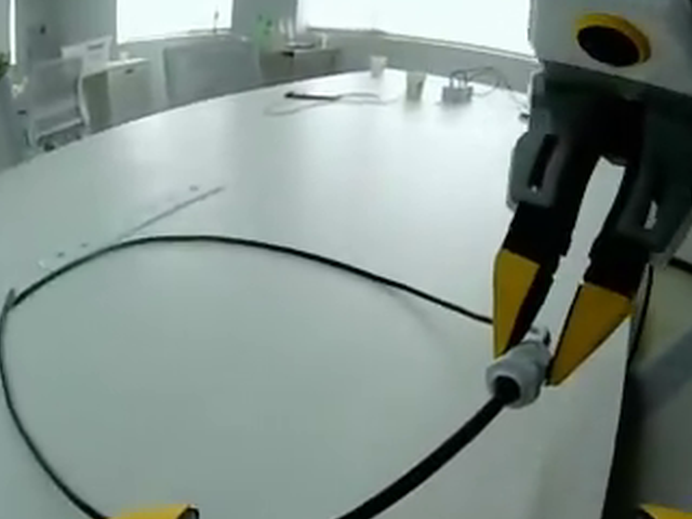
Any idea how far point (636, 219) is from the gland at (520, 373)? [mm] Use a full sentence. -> Measured point to point, point (636, 219) and the gland at (520, 373) are 80 mm apart.
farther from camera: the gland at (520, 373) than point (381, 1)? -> nope
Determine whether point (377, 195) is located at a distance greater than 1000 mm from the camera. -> nope
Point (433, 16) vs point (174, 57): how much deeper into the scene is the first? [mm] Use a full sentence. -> Measured from the camera, point (433, 16) sits behind point (174, 57) by 606 mm.
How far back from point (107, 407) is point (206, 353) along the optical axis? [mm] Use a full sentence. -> Point (206, 353) is more remote from the camera than point (107, 407) by 58 mm.
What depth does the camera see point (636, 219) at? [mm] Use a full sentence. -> Measured from the camera, point (636, 219) is 157 mm away.
